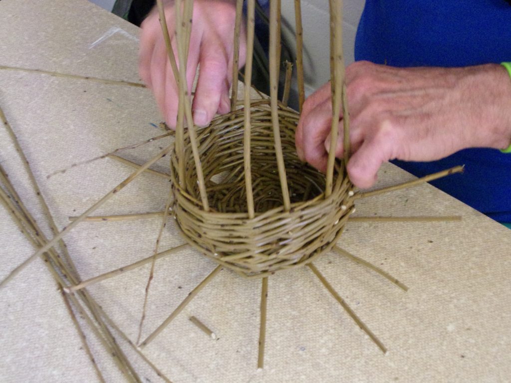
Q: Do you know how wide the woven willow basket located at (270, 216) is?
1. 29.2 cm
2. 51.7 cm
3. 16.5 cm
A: 3
